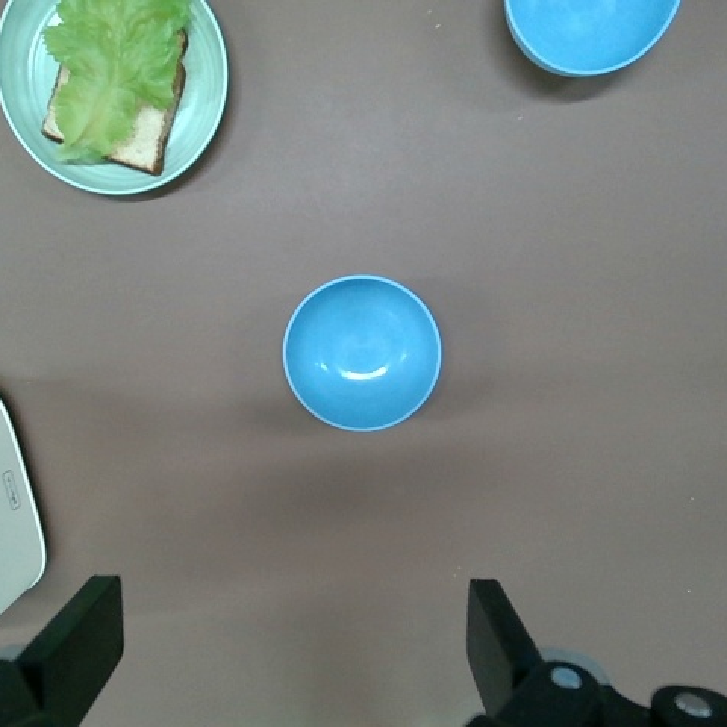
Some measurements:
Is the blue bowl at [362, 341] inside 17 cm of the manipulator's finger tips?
No

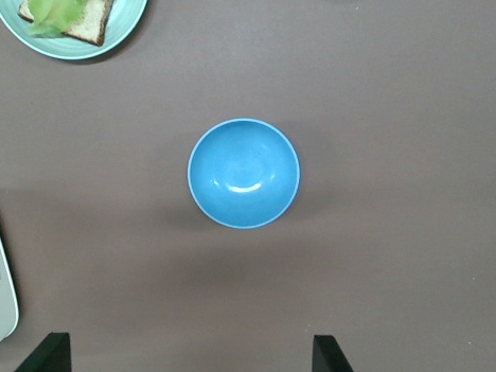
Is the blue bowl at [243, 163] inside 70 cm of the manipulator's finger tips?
Yes

